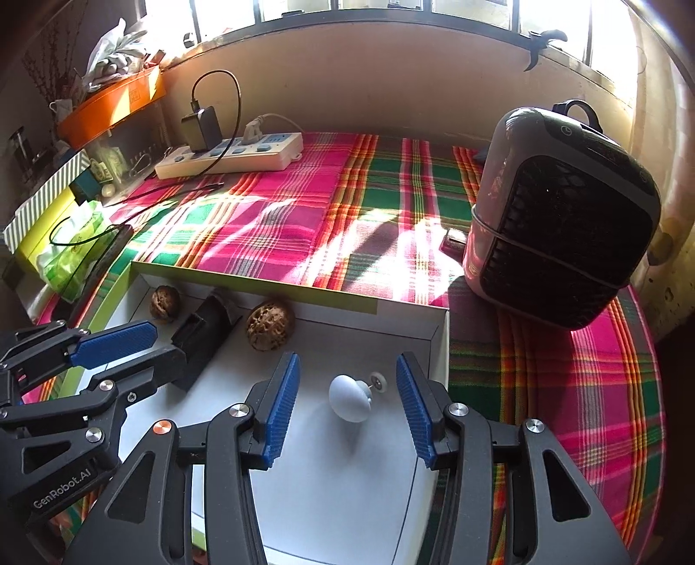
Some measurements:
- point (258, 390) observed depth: 9.1 cm
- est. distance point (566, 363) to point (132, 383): 25.8 cm
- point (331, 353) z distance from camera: 15.5 cm
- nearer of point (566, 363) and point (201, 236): point (566, 363)
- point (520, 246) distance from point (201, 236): 26.2 cm
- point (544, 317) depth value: 14.1 cm
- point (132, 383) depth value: 8.4 cm
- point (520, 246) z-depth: 12.0 cm
